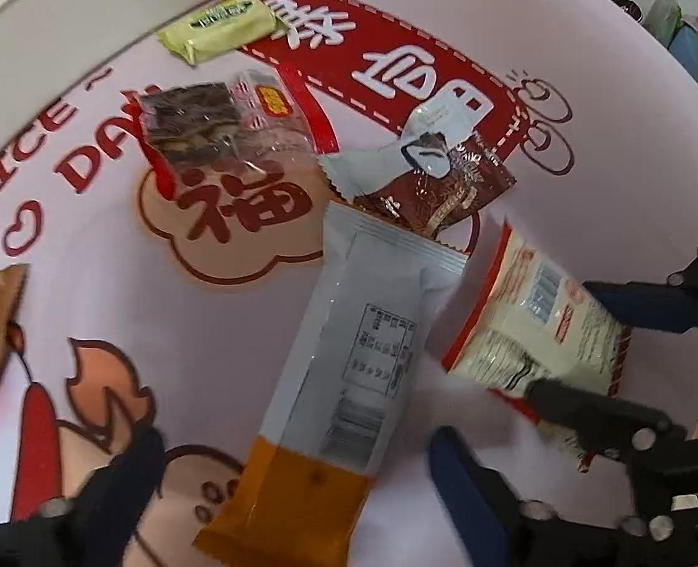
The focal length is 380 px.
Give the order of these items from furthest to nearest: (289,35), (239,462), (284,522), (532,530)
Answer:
(289,35), (239,462), (284,522), (532,530)

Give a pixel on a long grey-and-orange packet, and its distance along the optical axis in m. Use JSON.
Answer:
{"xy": [344, 380], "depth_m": 0.110}

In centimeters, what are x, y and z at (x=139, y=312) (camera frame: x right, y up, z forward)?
(-7.9, -0.9, 12.9)

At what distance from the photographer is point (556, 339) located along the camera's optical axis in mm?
124

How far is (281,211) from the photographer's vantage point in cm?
14.8

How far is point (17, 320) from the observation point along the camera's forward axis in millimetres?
120

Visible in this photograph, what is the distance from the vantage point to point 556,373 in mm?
121

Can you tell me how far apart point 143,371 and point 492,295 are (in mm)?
129

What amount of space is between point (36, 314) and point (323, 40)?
0.671ft

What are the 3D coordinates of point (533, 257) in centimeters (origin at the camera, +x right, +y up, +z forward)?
(7.0, 1.1, 13.3)

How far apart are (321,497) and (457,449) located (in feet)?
0.14

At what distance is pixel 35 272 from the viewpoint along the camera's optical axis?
0.13 meters

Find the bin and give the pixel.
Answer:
(45, 38)

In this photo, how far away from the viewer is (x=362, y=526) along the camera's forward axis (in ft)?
0.37

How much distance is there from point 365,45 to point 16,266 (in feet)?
0.71

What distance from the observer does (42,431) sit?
10.7cm

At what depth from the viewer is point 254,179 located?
152mm

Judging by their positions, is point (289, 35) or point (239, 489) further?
point (289, 35)

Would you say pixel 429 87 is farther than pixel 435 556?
Yes
